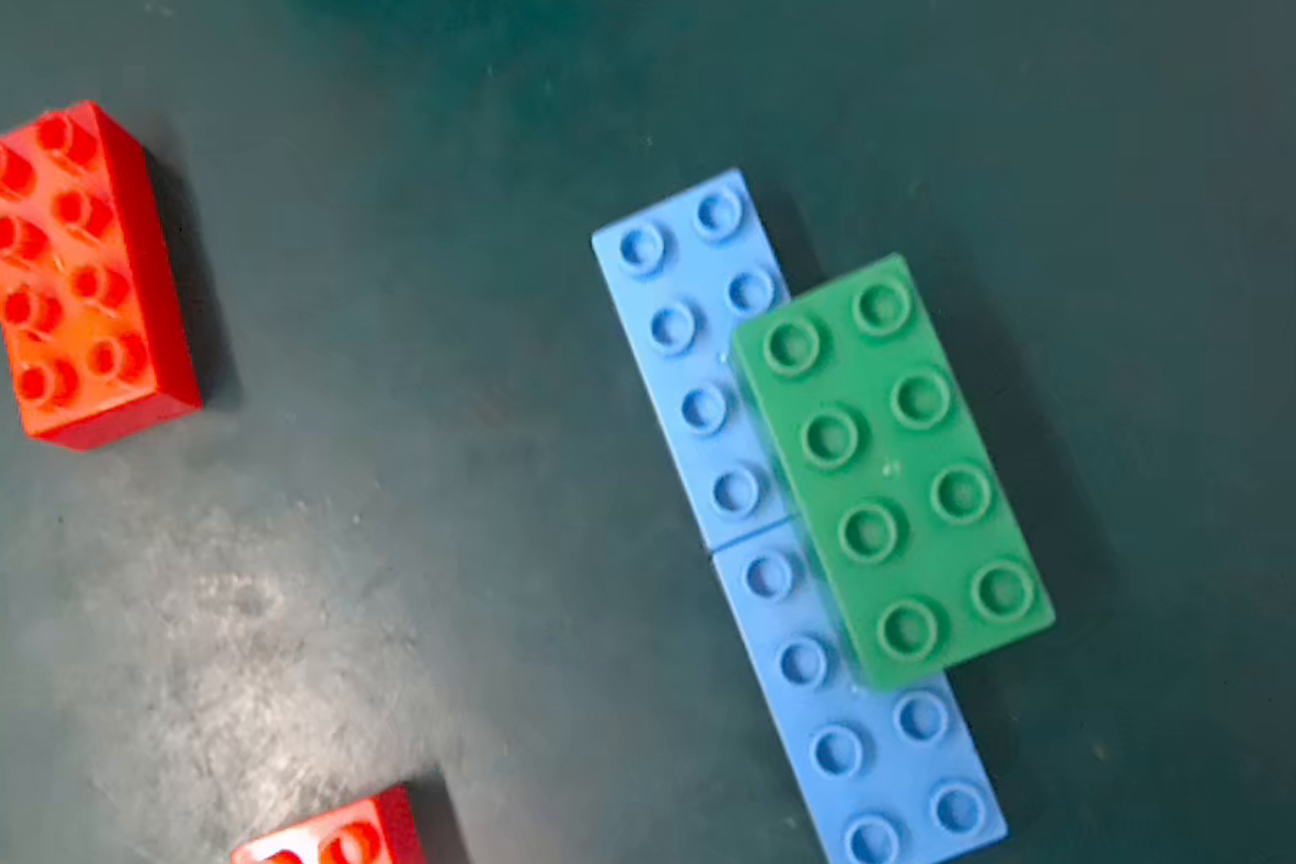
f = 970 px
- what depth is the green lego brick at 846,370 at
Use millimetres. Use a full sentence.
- From where the picture was taken, the green lego brick at 846,370 is about 173 millimetres away.
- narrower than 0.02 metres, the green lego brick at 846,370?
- no
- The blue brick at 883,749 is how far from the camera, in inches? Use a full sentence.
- The blue brick at 883,749 is at a depth of 7.1 inches.
